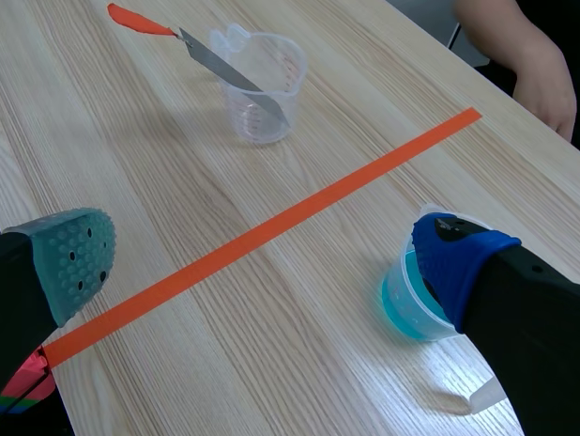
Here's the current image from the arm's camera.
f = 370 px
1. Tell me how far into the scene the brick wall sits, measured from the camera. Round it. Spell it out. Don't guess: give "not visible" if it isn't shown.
not visible
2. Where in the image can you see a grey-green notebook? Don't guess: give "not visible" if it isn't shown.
not visible
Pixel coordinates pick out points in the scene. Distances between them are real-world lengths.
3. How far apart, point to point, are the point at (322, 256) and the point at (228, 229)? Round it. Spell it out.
Four inches.
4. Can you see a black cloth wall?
No.
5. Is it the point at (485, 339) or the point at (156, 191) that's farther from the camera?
The point at (156, 191).
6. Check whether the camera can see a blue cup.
Yes.
